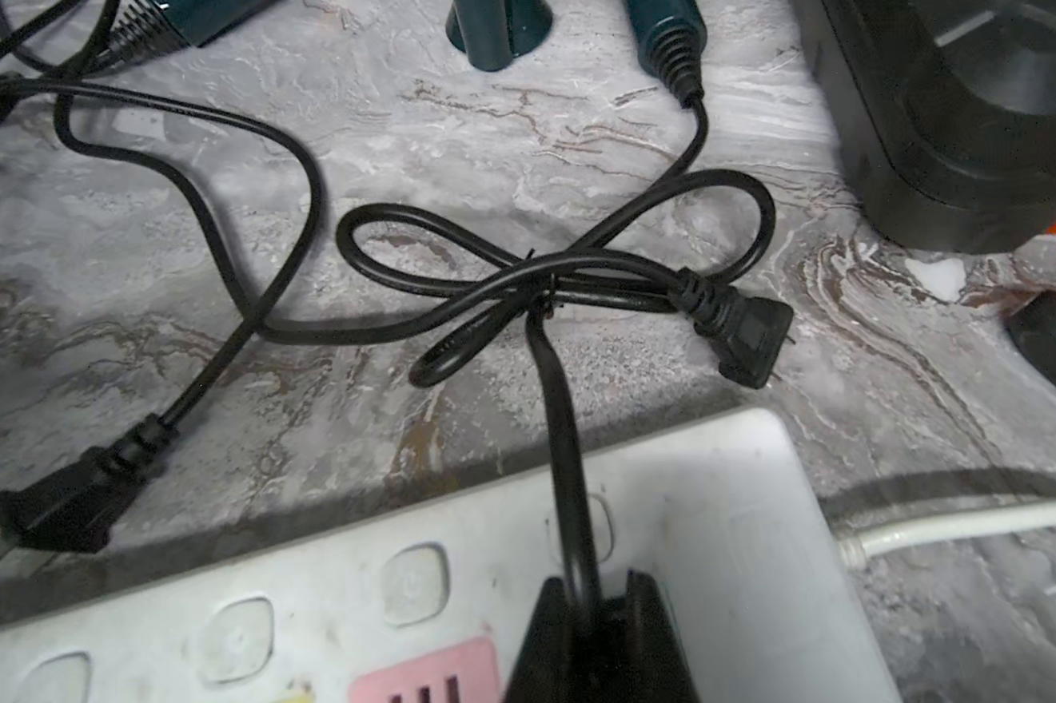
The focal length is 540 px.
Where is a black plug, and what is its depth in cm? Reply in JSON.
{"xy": [64, 510], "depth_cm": 14.6}
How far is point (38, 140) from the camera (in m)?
0.240
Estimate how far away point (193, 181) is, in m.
0.227
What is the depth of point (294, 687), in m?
0.115
